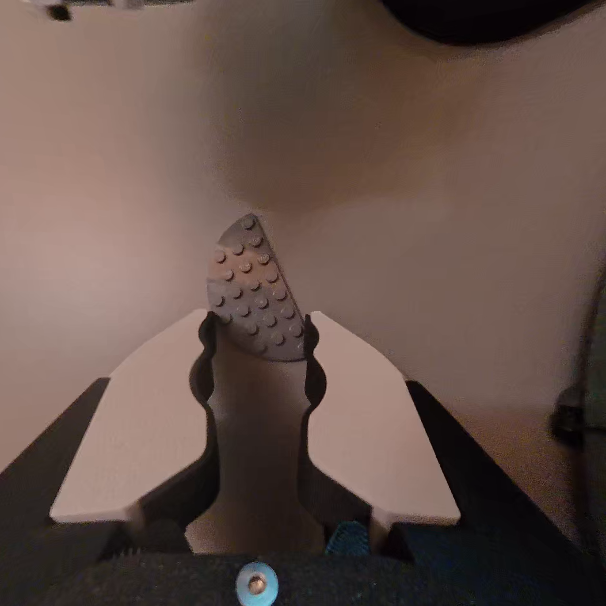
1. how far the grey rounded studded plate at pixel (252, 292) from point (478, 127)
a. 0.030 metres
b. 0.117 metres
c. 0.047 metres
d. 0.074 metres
b
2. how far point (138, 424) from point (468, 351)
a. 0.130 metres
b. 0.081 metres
a
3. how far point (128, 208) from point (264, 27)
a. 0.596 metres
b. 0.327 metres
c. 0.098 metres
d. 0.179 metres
c
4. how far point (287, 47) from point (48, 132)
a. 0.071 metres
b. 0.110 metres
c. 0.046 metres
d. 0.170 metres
b
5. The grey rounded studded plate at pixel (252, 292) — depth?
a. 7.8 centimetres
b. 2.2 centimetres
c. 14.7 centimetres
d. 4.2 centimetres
c
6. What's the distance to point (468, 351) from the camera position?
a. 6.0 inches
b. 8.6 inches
a
